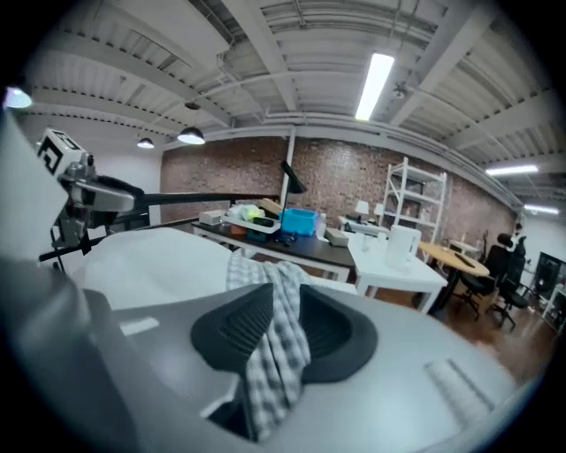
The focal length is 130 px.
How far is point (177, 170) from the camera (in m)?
4.069
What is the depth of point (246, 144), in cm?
311.4
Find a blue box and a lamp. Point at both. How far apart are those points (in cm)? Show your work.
Blue box: pixel (297, 220), depth ~ 106.4 cm
Lamp: pixel (191, 135), depth ~ 187.9 cm
Difference in the image plane ~ 235.9 cm
Depth difference = 187.9 - 106.4 = 81.5 cm
Distance = sqrt(difference in the image plane**2 + depth difference**2) = sqrt(235.9**2 + 81.5**2) = 249.6 cm
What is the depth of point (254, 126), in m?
3.023
